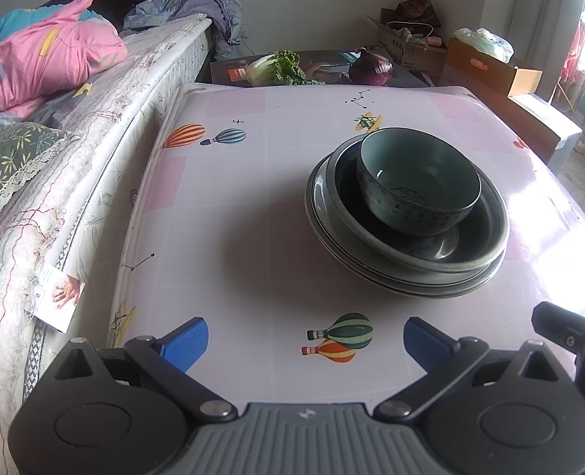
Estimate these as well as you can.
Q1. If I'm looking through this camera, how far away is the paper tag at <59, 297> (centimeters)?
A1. 23.2 centimeters

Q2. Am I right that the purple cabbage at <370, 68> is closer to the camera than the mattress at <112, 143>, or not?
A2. No

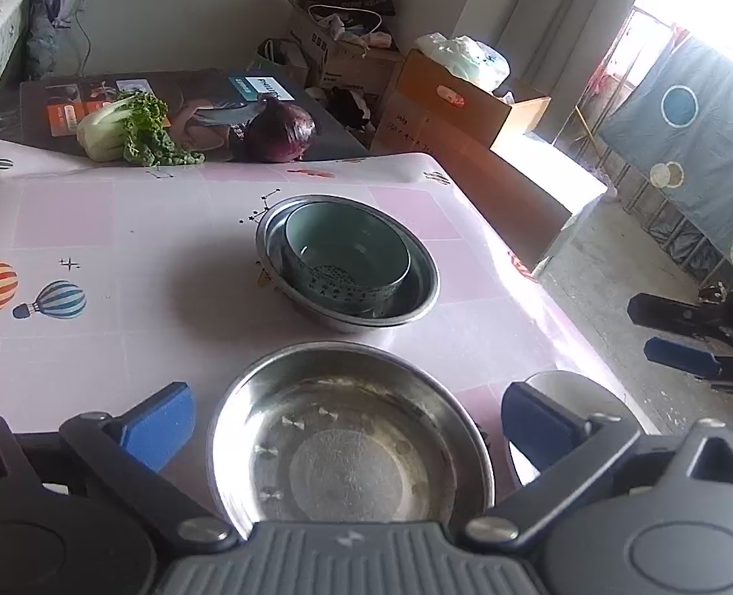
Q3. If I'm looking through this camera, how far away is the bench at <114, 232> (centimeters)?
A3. 40.4 centimeters

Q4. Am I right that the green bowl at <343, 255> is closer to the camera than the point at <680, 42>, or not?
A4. Yes

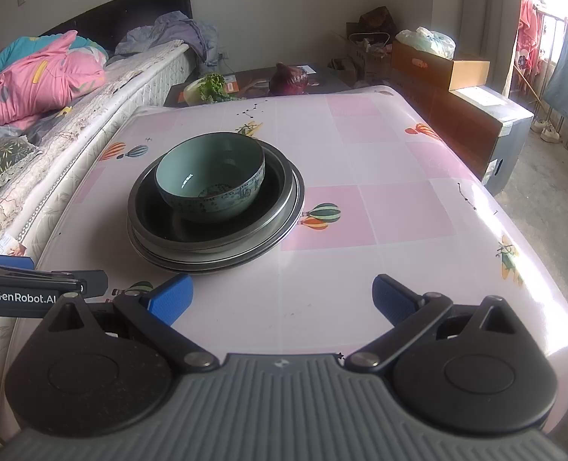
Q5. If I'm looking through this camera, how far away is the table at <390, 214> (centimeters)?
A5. 30.4 centimeters

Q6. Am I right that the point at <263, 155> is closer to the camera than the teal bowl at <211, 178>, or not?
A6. Yes

